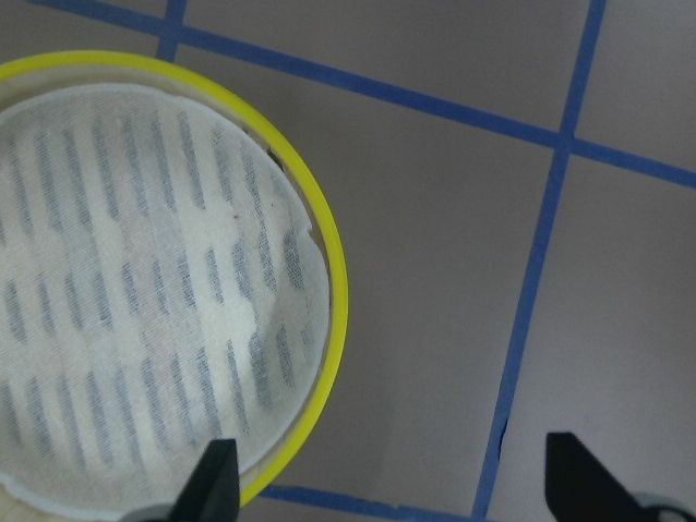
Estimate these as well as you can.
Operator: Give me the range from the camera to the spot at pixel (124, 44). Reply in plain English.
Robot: Roughly 273 mm.
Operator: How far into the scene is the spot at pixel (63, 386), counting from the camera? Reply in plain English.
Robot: That's 258 mm.
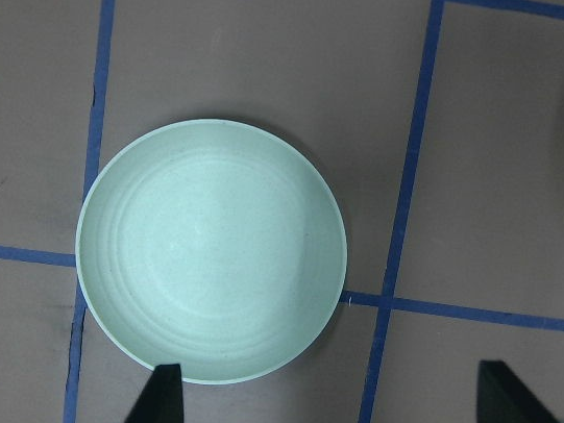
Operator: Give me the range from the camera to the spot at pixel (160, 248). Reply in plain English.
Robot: Roughly 384 mm.
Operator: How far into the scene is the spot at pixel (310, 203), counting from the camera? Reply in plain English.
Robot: That's 370 mm.
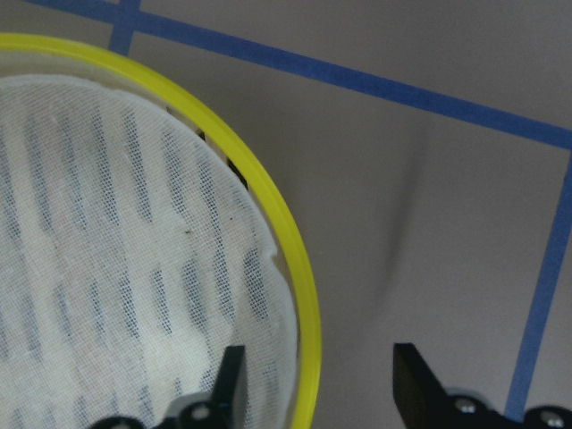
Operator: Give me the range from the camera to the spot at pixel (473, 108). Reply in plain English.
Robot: Roughly 202 mm.
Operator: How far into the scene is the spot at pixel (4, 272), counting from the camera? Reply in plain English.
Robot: That's 177 mm.
